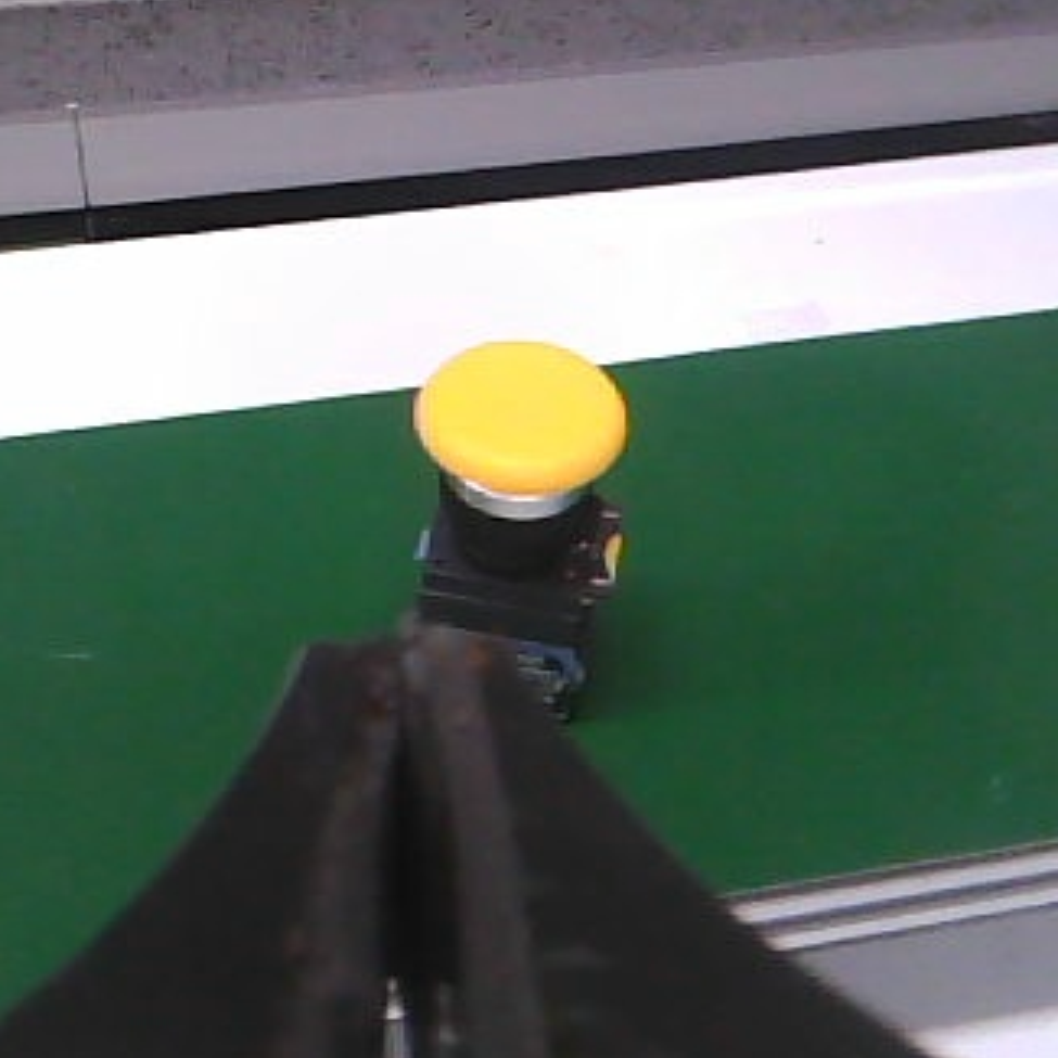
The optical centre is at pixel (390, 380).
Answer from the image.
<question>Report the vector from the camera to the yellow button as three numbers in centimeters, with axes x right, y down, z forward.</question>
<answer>2.2, 0.7, 28.1</answer>
